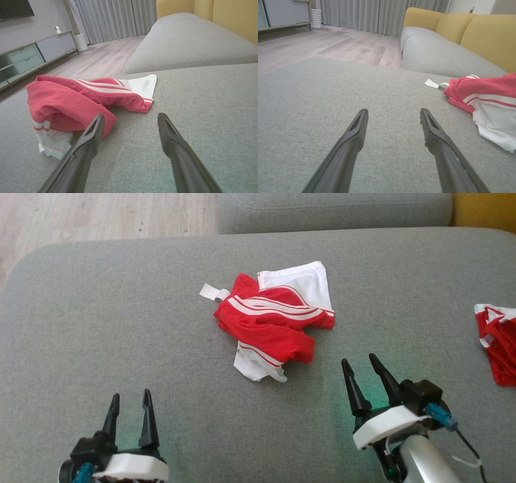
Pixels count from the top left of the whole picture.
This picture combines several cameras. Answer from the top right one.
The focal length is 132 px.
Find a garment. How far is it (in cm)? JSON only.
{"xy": [506, 106], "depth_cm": 18.8}
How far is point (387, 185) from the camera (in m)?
0.136
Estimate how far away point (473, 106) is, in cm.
23.8
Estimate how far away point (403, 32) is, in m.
2.076
